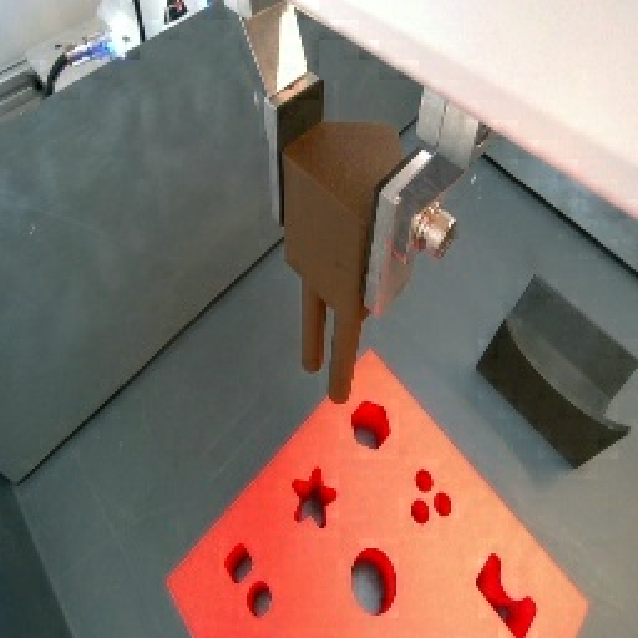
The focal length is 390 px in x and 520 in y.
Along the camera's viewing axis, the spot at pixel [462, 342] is 44.5 centimeters out.
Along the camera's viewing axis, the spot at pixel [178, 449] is 38.9 centimeters out.
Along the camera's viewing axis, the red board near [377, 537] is 31.2 centimeters out.
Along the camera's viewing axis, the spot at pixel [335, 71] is 49.2 centimeters out.
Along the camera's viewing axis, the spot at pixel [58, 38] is 63.9 centimeters out.
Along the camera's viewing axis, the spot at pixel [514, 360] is 38.2 centimeters out.
